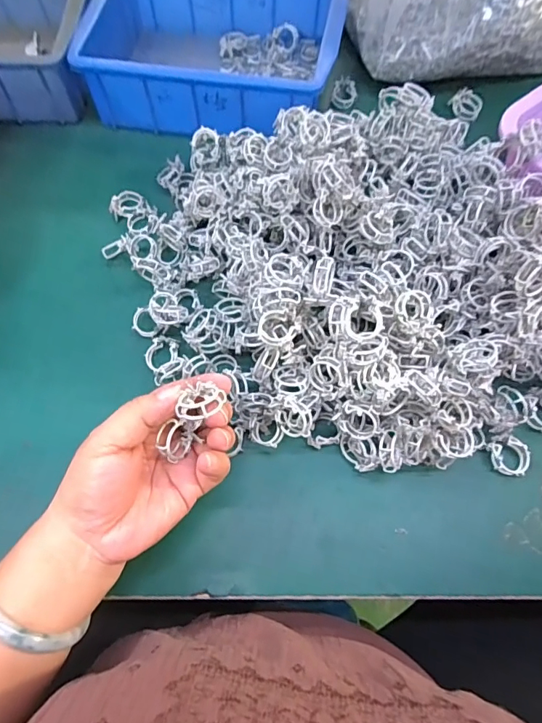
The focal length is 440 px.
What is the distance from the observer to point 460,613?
0.461m

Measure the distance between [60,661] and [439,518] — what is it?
264mm

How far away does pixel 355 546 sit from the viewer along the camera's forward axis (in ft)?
1.001

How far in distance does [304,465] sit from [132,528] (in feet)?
0.455

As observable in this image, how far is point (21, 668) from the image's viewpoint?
221 mm

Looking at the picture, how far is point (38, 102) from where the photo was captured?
45.8 centimetres

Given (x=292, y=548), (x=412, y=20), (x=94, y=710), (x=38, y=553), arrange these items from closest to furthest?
(x=94, y=710) < (x=38, y=553) < (x=292, y=548) < (x=412, y=20)

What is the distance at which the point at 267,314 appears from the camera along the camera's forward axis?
0.996 ft

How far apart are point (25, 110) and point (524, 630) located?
0.727 metres

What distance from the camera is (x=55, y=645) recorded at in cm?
22.1

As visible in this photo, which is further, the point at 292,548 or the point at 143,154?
the point at 143,154

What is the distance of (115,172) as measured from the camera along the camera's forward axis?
0.455 metres

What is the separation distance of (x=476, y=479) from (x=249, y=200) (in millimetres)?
280

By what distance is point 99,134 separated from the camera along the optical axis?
477 millimetres

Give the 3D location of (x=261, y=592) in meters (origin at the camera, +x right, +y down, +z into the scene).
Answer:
(-0.007, 0.159, 0.291)

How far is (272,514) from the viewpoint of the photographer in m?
0.312

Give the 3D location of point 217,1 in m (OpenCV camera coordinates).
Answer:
(-0.061, -0.390, 0.503)

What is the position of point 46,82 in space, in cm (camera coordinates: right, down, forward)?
(-22.4, -27.5, 43.9)

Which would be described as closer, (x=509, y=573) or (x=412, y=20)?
(x=509, y=573)

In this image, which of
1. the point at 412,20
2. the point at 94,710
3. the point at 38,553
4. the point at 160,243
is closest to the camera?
the point at 94,710

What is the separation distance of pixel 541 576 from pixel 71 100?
0.592 metres

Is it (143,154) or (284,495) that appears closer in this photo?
(284,495)

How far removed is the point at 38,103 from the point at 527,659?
72.9 centimetres
